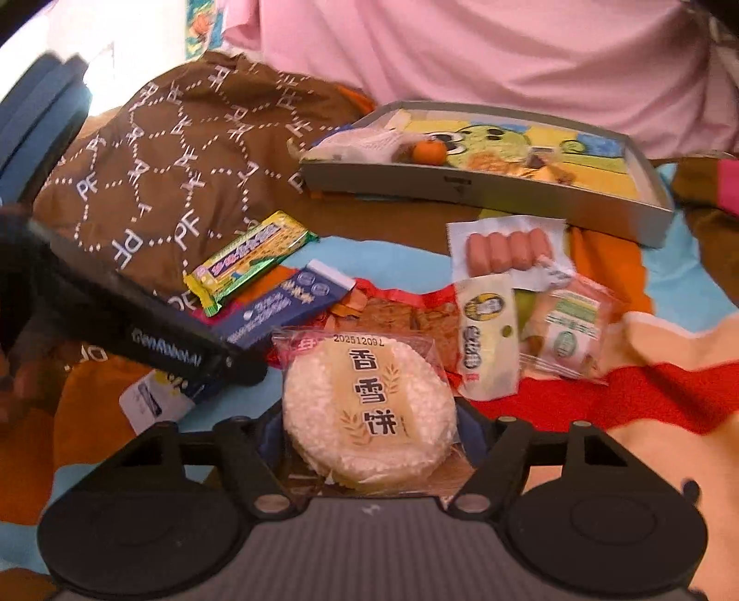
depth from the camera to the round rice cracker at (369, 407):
0.12 meters
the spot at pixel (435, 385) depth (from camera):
0.13 meters
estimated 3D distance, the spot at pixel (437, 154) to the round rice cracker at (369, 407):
0.29 meters
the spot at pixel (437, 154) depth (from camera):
0.31 meters
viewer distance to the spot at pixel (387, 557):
0.04 meters
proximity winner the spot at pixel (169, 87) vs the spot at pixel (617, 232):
The spot at pixel (617, 232)
